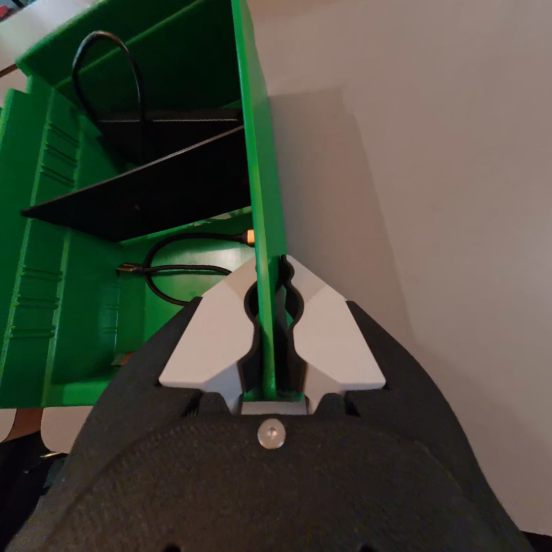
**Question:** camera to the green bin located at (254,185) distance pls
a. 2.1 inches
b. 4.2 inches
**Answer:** b.

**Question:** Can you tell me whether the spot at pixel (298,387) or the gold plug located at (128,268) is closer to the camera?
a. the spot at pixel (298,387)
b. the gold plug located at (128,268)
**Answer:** a.

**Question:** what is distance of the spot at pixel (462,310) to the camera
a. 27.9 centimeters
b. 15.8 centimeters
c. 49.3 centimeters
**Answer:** b.

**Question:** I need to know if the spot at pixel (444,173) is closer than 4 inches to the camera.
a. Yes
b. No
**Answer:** b.

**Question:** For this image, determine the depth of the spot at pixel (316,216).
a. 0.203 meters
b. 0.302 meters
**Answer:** a.

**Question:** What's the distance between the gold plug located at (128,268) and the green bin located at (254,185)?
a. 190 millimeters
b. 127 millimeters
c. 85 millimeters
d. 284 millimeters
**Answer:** a.

